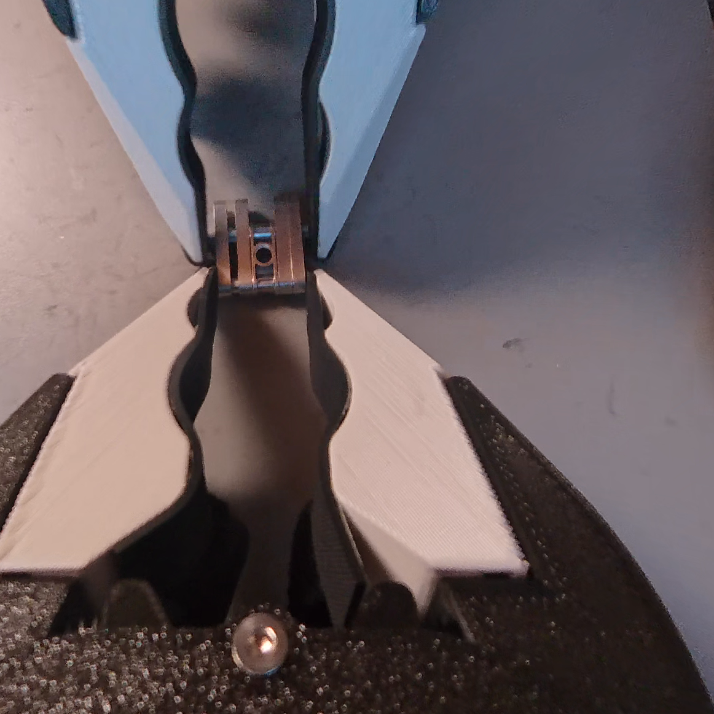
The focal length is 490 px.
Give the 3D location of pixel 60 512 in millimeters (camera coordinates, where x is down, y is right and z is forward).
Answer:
(22, -42, 64)

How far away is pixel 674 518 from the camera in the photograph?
0.167 metres

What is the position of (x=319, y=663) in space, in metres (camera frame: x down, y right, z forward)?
(0.031, -0.005, 0.052)

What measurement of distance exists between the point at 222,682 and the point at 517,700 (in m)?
0.029

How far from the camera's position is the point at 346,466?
0.079m

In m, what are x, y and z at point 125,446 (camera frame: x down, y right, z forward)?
(0.015, -0.038, 0.075)

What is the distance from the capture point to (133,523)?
6.5 centimetres

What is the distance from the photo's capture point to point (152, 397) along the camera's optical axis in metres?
0.085

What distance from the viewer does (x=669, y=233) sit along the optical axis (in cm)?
18.2

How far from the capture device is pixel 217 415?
0.143 metres

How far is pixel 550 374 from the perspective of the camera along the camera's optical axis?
0.166 metres

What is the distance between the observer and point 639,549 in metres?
0.163

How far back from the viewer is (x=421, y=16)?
108mm
